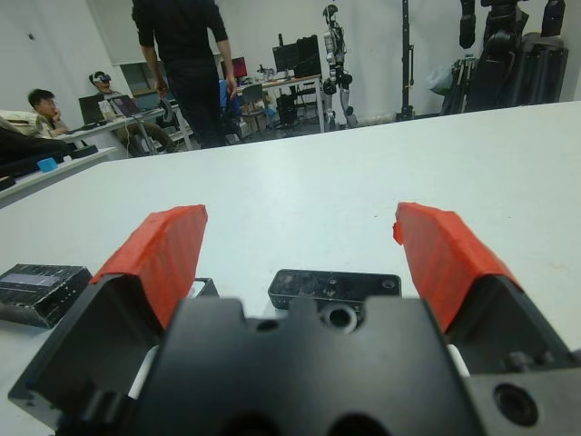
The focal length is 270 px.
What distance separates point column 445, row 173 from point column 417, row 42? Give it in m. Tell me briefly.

Around 2.45m, point to point.

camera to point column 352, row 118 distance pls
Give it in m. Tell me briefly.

Approximately 2.26m.

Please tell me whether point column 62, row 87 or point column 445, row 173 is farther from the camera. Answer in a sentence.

Point column 62, row 87 is further away.

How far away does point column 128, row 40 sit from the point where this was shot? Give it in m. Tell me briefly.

Estimated at 2.91m.

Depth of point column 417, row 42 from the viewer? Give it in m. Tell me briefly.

2.14m, roughly.

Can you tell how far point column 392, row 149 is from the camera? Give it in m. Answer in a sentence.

It's roughly 0.44m from the lens.

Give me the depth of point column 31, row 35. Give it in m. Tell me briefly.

2.15m from the camera.

